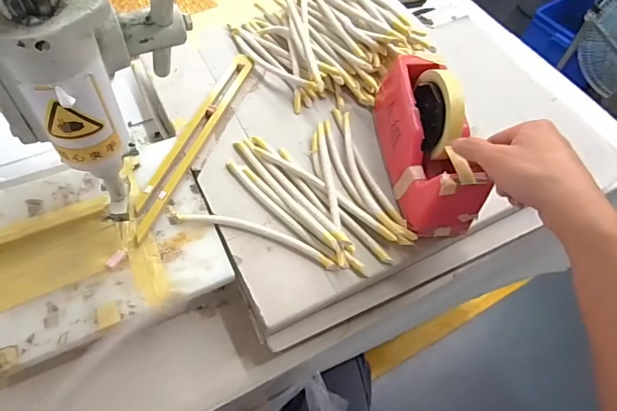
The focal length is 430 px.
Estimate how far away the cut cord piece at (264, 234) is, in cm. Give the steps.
Edges: (171, 213), (338, 266)
Real size ≈ 19.3 cm
Size in pixels = sqrt((338 - 171)^2 + (266 - 213)^2) = 175 px
Depth = focal length * real size / size in pixels = 430 * 19.3 / 175 = 47.4 cm
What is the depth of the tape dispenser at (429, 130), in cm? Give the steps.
Edges: (399, 54), (460, 235)
Real size ≈ 21.5 cm
Size in pixels = sqrt((460 - 399)^2 + (235 - 54)^2) = 191 px
Depth = focal length * real size / size in pixels = 430 * 21.5 / 191 = 48.4 cm
